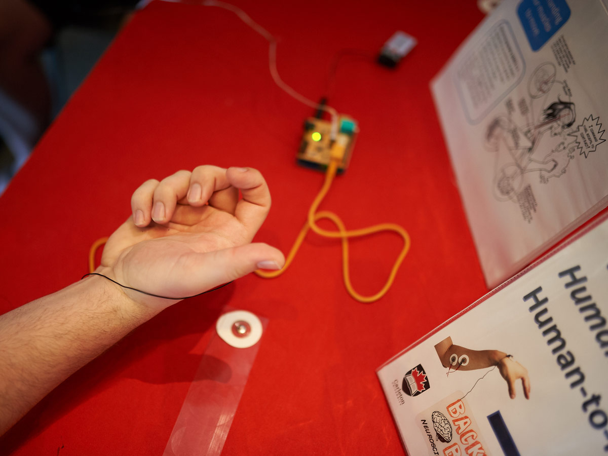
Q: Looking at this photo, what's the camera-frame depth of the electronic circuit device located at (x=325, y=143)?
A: 17.6 inches.
